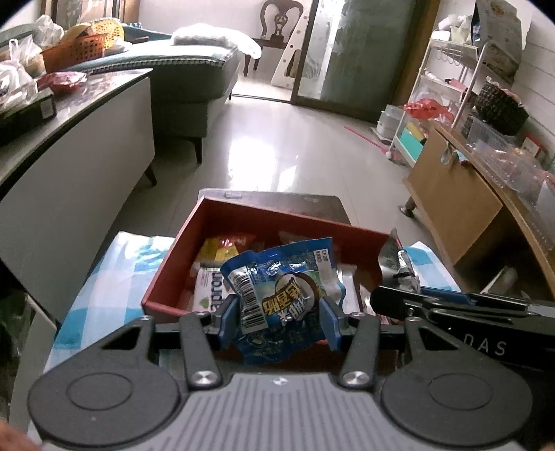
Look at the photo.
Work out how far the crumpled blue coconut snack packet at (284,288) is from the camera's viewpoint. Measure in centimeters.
14.6 centimeters.
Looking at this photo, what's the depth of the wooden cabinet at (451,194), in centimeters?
62.0 centimeters.
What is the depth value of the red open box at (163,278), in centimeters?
22.8 centimeters.
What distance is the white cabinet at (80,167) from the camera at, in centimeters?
35.2 centimeters.
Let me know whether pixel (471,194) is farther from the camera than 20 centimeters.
Yes.
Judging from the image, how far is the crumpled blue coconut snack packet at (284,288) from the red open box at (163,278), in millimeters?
141 millimeters.
